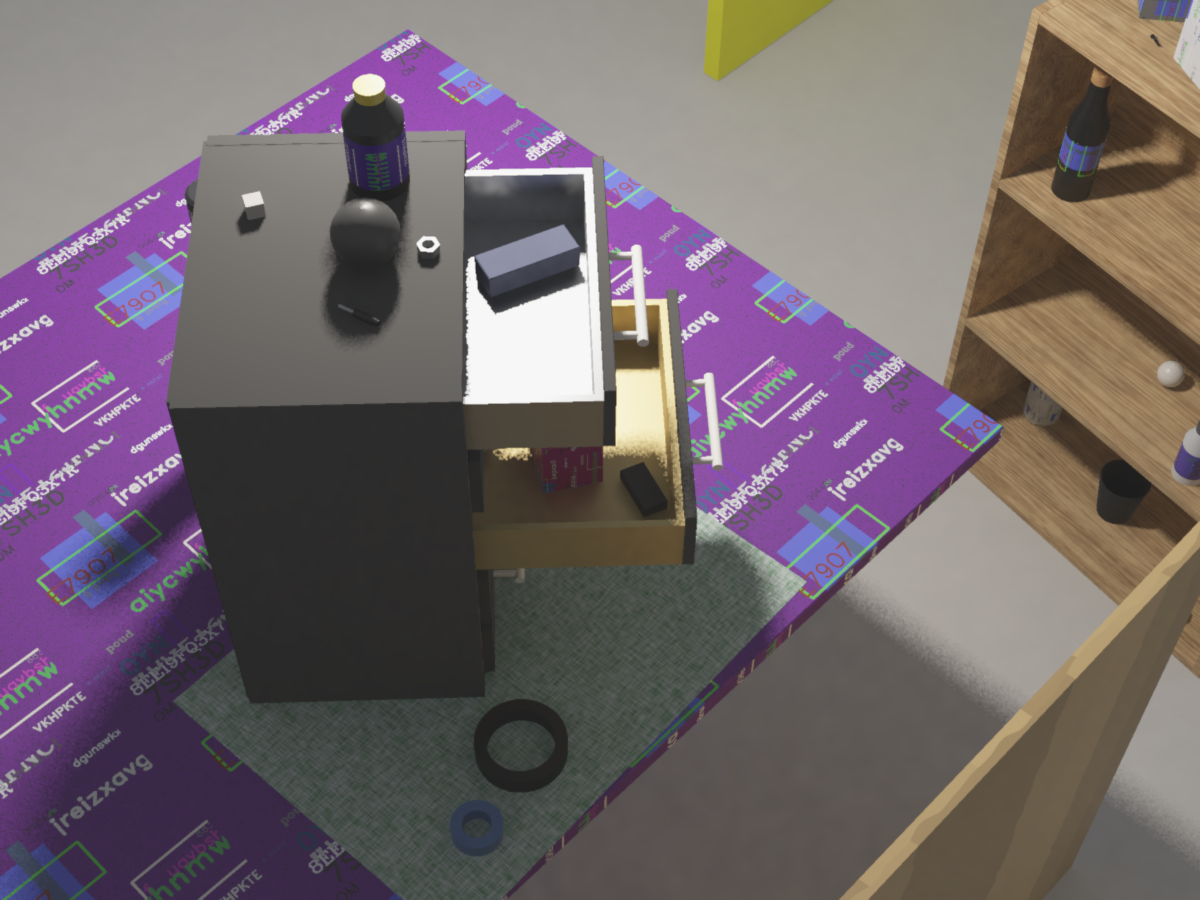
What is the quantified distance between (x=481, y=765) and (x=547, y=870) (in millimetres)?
888

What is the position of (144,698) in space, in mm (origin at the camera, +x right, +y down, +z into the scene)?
(-509, 277, 2048)

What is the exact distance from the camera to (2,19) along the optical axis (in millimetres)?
4067

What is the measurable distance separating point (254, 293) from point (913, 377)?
3.145 feet

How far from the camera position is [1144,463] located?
9.482 ft

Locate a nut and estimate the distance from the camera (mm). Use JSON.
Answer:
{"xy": [428, 243], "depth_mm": 1768}

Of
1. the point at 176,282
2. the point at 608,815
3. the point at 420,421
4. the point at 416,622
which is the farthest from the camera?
the point at 608,815

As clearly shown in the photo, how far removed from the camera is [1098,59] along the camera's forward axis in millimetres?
2534

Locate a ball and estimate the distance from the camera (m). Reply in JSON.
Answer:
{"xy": [365, 233], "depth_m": 1.702}

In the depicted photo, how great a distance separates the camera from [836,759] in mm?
2931

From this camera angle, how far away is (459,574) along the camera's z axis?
1863 mm

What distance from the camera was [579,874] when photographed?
9.199 feet

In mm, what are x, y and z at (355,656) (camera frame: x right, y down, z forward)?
(-263, 223, 1976)

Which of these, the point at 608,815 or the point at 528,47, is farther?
the point at 528,47

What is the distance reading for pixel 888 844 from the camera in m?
2.839

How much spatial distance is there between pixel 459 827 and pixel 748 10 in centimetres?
240.3

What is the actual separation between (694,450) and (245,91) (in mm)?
2019

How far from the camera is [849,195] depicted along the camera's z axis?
12.268 feet
